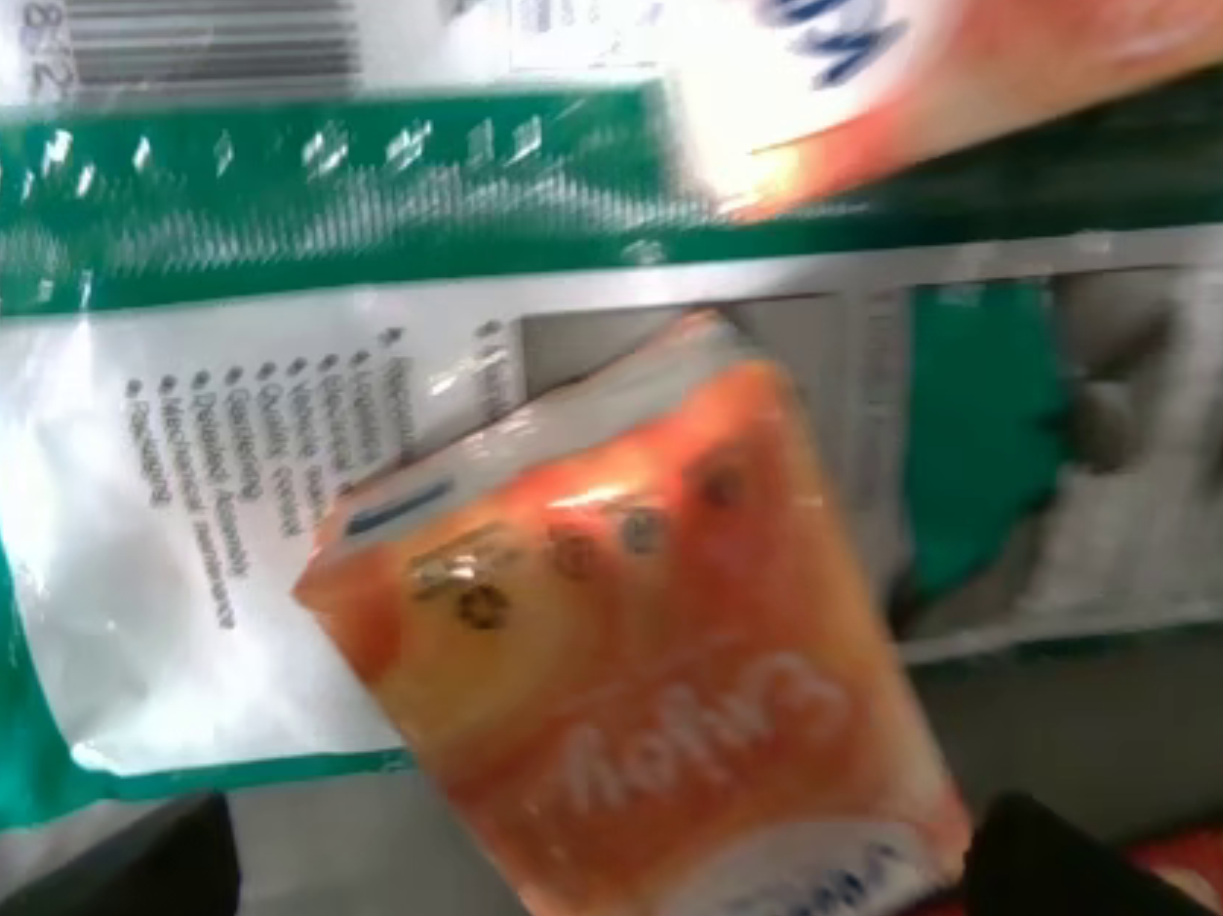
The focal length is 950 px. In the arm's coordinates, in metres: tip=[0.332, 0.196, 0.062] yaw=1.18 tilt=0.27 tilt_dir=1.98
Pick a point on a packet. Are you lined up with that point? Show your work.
Packet: at (583, 592)
Spot straight below the gripper: (574, 806)
Error right in the picture ≈ 0.000 m
Error up in the picture ≈ 0.025 m
Picture right, in the arm's axes = (cos(yaw), sin(yaw)) = (cos(1.18), sin(1.18)) = (0.381, 0.925)
Picture up, in the arm's axes = (-sin(yaw), cos(yaw)) = (-0.925, 0.381)
Move = error right * picture right + error up * picture up = 0.000 * (0.381, 0.925) + 0.025 * (-0.925, 0.381) = (-0.023, 0.010) m
Target = tip + move = (0.332, 0.196) + (-0.023, 0.010) = (0.309, 0.206) m
Distance to move = sqrt((-0.023)^2 + 0.010^2) = 0.025 m
Lined up (within 0.02 m)? 0.025 >= 0.02, so no
